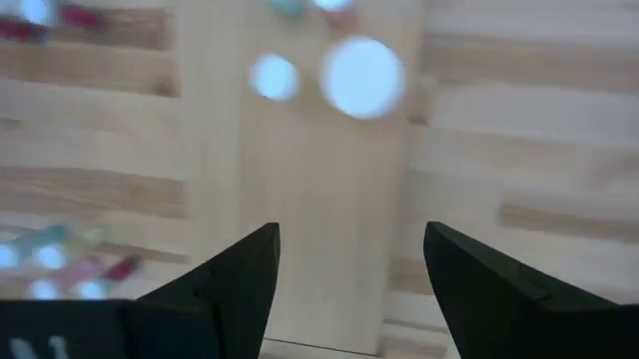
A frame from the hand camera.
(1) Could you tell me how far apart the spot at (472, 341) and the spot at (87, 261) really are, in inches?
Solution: 18 in
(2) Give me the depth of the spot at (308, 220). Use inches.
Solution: 12 in
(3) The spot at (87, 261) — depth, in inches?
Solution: 15 in
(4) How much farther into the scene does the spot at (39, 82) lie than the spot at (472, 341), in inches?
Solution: 10 in
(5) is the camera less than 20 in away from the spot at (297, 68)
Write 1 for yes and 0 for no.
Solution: 1
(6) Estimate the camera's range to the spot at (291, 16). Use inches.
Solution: 10 in
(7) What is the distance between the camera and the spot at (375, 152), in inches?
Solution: 11 in
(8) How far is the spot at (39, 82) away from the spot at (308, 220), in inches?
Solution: 13 in
